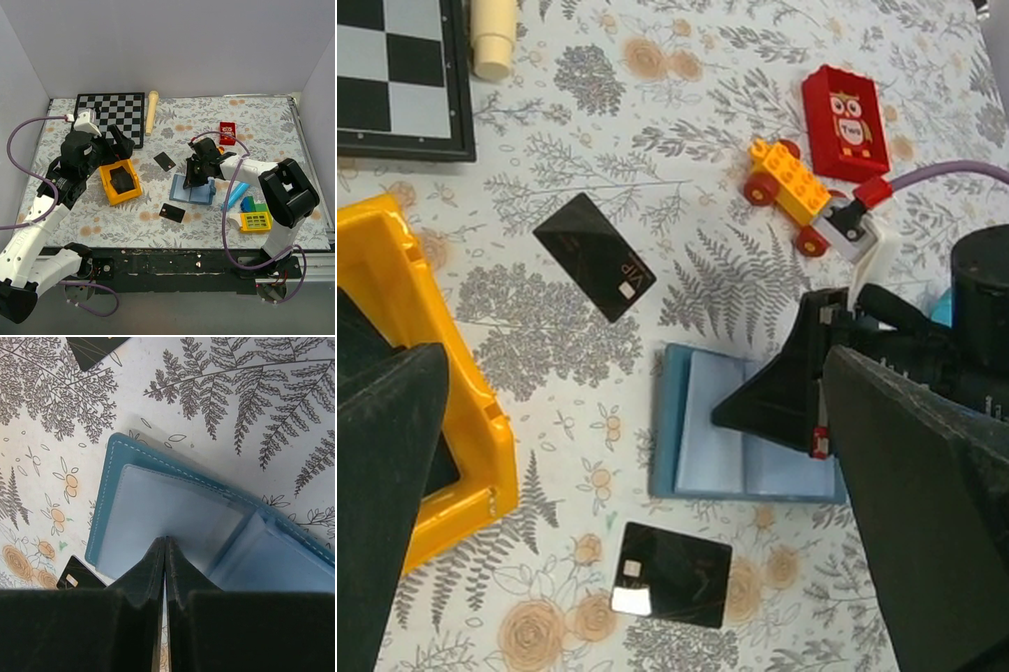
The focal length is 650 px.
[request] How far off is the yellow toy car at (787, 187) from the hand's fingertips?
[reply] 16.2 inches
